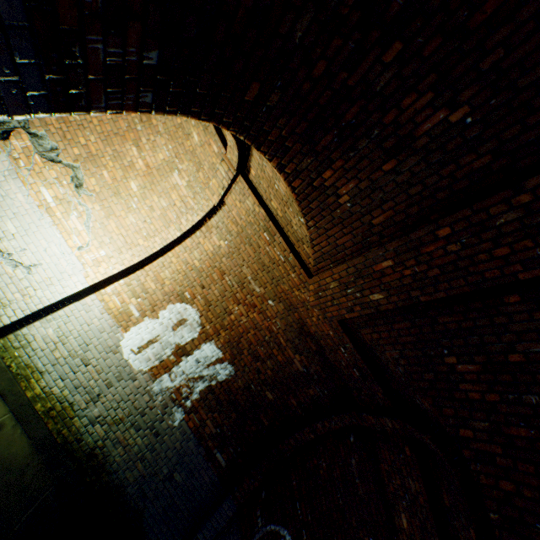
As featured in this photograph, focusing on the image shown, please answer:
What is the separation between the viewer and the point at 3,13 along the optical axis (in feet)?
3.31

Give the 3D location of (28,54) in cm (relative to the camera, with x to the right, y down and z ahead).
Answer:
(-104, -93, 116)

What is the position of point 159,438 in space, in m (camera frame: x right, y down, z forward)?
(-2.05, 3.13, 5.02)

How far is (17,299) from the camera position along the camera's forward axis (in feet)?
15.3

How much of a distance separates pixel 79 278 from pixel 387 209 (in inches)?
209

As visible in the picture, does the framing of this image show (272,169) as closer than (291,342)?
Yes

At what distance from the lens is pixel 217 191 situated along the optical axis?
4836mm

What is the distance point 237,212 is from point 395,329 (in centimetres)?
323

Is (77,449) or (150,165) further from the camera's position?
(150,165)

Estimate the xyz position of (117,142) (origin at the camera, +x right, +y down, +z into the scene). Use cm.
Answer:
(-307, -257, 544)

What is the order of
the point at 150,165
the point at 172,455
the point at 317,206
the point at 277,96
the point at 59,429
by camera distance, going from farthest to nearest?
the point at 150,165
the point at 172,455
the point at 59,429
the point at 317,206
the point at 277,96

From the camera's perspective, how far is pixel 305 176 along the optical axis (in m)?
2.96

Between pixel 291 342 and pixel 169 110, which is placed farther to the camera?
pixel 291 342

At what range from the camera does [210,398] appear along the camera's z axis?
558 cm

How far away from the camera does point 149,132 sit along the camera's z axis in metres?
5.33

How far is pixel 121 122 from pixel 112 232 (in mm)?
2165

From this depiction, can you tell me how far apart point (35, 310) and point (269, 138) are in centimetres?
487

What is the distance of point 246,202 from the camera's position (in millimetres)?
4629

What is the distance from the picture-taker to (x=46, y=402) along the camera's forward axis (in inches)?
175

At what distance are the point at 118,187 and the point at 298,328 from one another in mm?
4716

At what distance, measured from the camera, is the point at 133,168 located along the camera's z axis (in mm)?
5594

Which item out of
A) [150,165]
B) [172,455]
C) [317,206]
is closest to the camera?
[317,206]

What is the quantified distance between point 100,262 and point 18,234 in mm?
1357
